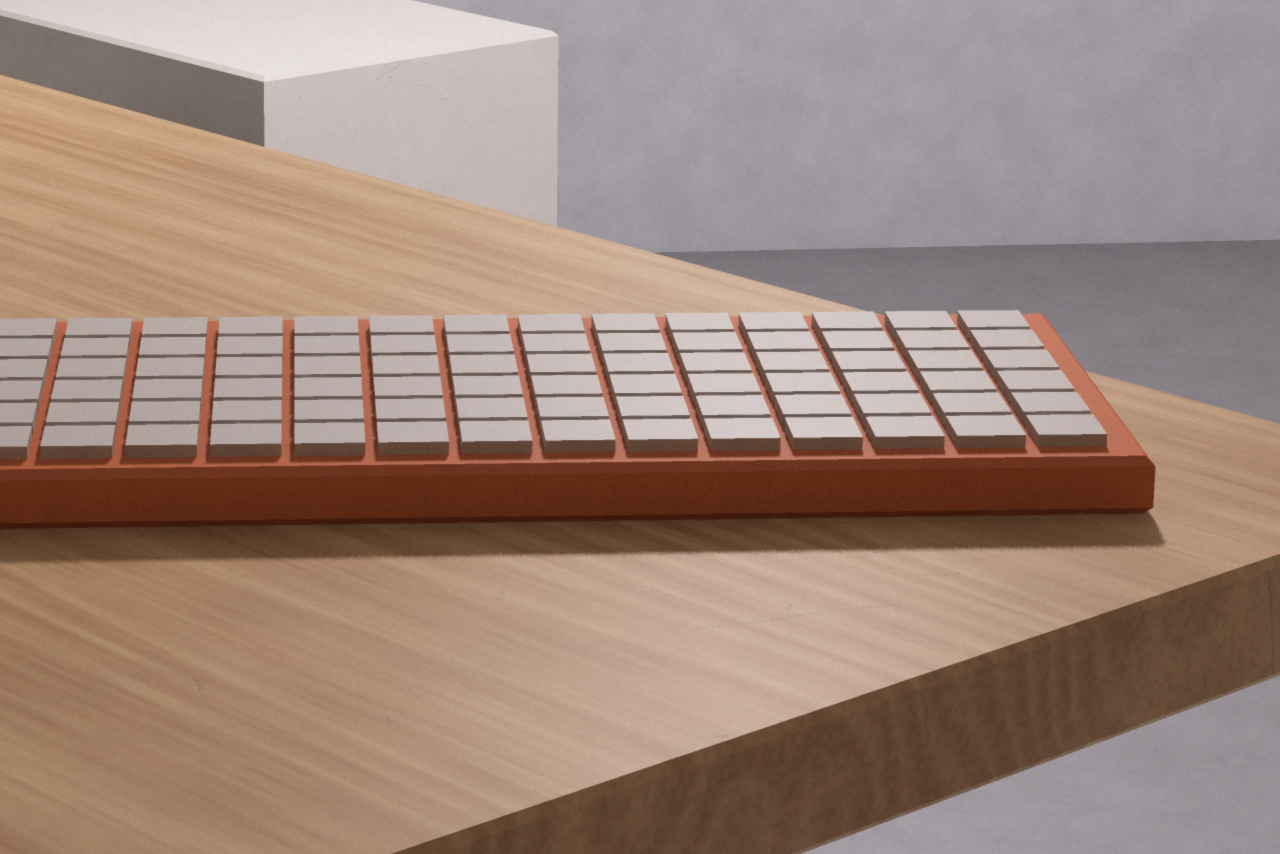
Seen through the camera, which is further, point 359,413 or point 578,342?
point 578,342

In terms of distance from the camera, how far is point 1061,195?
171.06 inches

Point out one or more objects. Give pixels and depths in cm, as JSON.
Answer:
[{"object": "keyboard", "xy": [553, 420], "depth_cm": 86.6}]

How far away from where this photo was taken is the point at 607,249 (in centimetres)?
109.4

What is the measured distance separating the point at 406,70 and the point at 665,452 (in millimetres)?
2259

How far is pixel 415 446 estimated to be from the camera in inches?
33.40

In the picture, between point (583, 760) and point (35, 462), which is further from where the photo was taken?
point (35, 462)

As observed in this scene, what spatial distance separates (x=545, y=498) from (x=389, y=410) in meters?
0.050

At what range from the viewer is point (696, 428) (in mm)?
872

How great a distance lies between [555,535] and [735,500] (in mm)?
43

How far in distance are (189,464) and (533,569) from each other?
3.32 inches

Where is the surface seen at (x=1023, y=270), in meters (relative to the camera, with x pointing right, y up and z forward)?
(0.436, 0.178, 4.239)

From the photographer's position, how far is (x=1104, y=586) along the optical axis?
2.660 feet

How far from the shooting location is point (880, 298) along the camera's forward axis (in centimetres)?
410.9

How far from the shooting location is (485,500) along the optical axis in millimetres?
844

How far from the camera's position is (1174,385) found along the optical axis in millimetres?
3793

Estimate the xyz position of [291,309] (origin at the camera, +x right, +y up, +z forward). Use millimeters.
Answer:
(-96, 32, 1024)

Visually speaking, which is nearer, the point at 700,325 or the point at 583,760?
the point at 583,760
